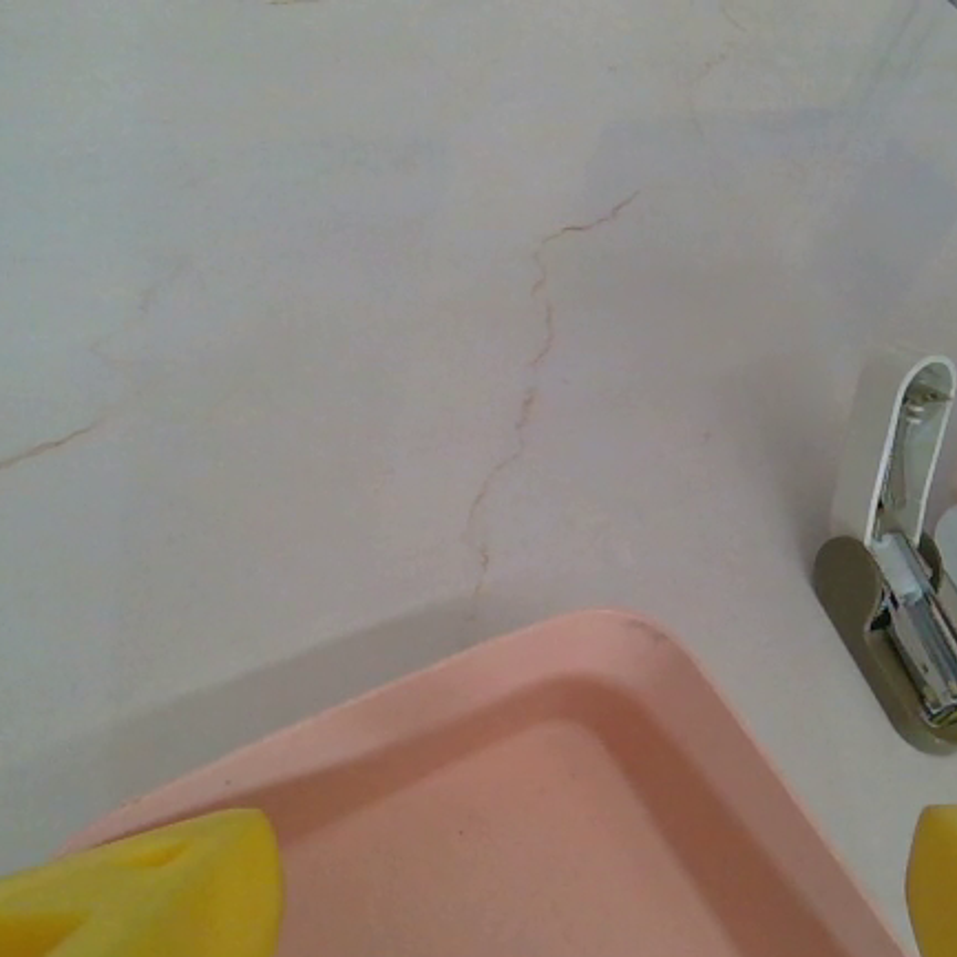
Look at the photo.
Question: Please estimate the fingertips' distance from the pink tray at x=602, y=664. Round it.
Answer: 11 centimeters

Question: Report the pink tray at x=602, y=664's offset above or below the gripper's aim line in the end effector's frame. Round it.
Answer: down by 4 centimeters

